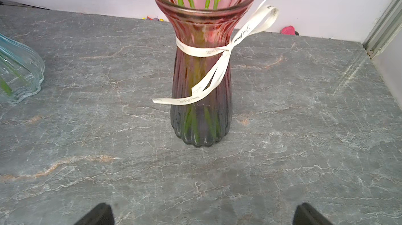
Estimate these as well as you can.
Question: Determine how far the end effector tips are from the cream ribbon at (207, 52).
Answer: 14.7 cm.

